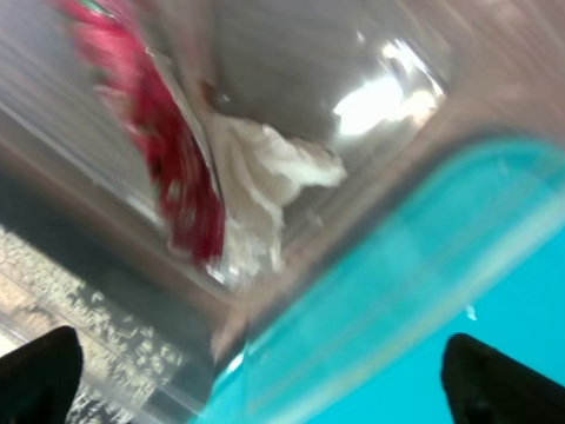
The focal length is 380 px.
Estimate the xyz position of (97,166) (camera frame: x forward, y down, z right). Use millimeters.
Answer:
(211, -26, -105)

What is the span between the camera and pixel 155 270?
235 millimetres

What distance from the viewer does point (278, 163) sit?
20.9 centimetres

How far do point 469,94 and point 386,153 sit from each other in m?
0.048

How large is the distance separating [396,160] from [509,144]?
59mm

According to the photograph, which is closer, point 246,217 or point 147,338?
point 246,217

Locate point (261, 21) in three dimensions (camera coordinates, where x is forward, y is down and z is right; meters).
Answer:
(0.184, -0.092, -0.010)

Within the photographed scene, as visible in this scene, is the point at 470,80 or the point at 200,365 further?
the point at 200,365

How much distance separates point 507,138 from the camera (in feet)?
0.668

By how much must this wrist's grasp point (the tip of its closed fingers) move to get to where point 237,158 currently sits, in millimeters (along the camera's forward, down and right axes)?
(113, -63, -19)

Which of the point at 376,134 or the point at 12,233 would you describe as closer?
the point at 376,134

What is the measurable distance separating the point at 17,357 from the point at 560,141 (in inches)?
9.69

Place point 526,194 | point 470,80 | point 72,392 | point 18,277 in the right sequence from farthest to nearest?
point 18,277
point 526,194
point 470,80
point 72,392

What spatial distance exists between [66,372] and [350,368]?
0.205 m

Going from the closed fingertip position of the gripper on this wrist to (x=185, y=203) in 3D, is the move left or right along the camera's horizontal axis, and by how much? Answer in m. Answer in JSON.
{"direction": "left", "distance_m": 0.048}

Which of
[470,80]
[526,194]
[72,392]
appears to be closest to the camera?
[72,392]

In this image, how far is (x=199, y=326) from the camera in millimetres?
248

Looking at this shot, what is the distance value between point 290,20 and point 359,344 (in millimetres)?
194

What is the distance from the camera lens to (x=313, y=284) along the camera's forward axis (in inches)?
9.22

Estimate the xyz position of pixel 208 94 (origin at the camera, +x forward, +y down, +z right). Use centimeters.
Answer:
(19.6, -6.1, -3.8)

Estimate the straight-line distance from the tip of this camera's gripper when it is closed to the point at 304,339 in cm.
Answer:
16.2

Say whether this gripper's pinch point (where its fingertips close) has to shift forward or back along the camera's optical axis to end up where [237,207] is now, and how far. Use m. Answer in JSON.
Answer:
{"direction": "forward", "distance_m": 0.124}

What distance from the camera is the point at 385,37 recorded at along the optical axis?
183 mm

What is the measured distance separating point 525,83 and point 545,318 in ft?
0.469

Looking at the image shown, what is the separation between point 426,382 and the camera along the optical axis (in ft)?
0.848

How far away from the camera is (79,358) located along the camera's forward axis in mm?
93

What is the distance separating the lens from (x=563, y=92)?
197 mm
